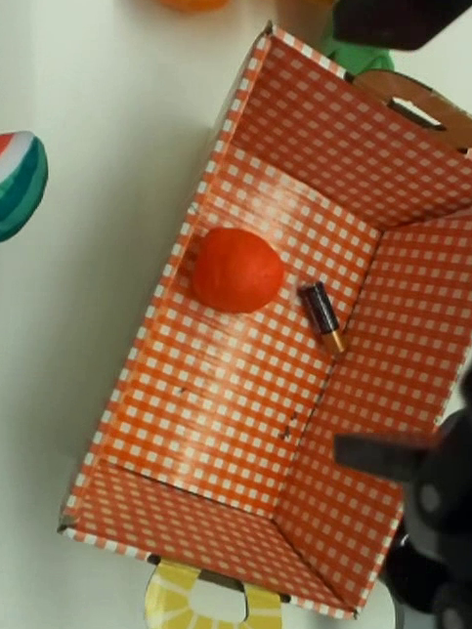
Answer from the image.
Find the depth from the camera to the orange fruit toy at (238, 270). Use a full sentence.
Measured from the camera, the orange fruit toy at (238, 270) is 40.7 cm away.
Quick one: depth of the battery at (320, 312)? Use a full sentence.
By my estimate, the battery at (320, 312) is 46.4 cm from the camera.
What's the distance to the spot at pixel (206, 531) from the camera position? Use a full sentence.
Seen from the camera, the spot at pixel (206, 531) lies at a depth of 39.9 cm.
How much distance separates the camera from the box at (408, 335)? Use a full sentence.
Measured from the camera, the box at (408, 335) is 44.0 cm away.
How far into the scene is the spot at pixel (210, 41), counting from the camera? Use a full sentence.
The spot at pixel (210, 41) appears at a camera distance of 44.9 cm.
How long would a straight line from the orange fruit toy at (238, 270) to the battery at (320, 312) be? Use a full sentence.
The straight-line distance between the orange fruit toy at (238, 270) and the battery at (320, 312) is 8.1 cm.
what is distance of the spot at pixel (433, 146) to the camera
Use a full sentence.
From the viewpoint of this photo, the spot at pixel (433, 146) is 40.1 cm away.
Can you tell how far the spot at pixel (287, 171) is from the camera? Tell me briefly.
The spot at pixel (287, 171) sits 45.9 cm from the camera.
